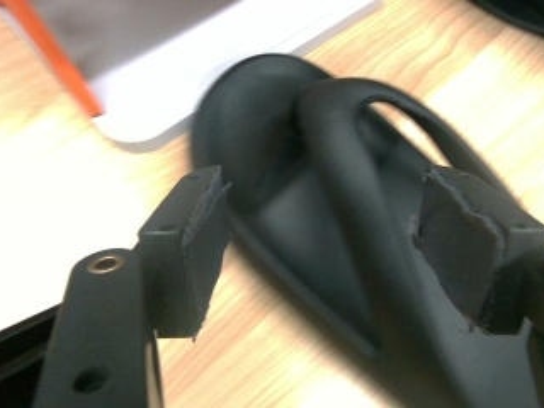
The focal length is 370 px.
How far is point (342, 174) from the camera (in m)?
0.152
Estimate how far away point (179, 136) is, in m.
0.221
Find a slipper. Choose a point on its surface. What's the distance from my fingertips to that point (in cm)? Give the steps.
Where the fingertips would meet: at (315, 188), depth ≈ 10.8 cm
Slipper: at (325, 170), depth ≈ 15.5 cm
Forward = object depth − fingertip depth = 15.5 − 10.8 = 4.7 cm
Right of the fingertips ≈ 0.6 cm
Down from the fingertips ≈ -0.9 cm
Distance = √(forward² + right² + down²) = √(4.7² + 0.6² + (-0.9)²) = 4.8 cm
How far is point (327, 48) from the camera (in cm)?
26.5
